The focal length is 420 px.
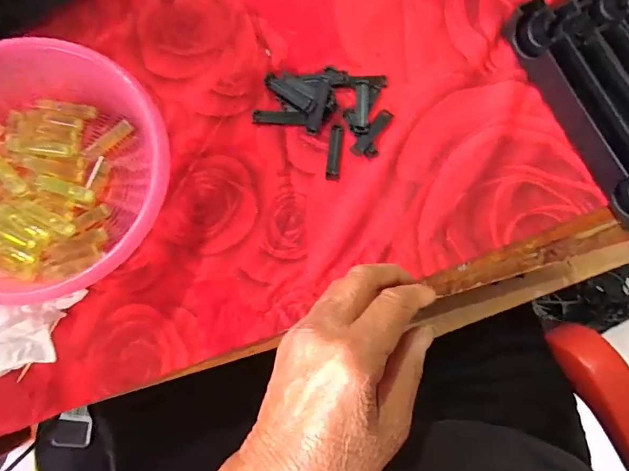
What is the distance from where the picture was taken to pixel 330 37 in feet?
1.124

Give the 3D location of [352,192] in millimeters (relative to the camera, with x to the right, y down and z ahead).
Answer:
(30, -34, 322)

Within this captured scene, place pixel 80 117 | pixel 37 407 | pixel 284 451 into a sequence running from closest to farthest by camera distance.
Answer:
pixel 284 451 → pixel 37 407 → pixel 80 117

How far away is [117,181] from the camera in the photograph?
0.314 metres

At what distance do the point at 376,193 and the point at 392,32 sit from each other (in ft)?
0.461

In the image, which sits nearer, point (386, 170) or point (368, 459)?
point (368, 459)

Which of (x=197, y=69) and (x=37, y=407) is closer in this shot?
(x=37, y=407)

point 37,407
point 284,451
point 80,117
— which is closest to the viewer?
point 284,451

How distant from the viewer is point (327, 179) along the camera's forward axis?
0.325 m

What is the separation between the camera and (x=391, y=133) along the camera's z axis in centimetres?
33.0

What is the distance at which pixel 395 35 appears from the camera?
1.133 ft

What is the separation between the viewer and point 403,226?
0.320 m

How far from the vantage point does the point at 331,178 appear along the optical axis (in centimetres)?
32.5

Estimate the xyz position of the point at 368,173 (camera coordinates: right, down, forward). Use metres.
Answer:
(0.043, -0.049, 0.324)

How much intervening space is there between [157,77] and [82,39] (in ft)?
0.232

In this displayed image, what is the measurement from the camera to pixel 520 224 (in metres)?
0.324

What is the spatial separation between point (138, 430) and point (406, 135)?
13.95 inches

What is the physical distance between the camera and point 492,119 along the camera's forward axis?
13.24 inches

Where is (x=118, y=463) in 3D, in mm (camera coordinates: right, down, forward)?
(-175, 204, 374)

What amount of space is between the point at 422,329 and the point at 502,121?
0.198 meters

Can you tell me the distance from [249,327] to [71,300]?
0.124 metres

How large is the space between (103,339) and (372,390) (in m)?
0.199
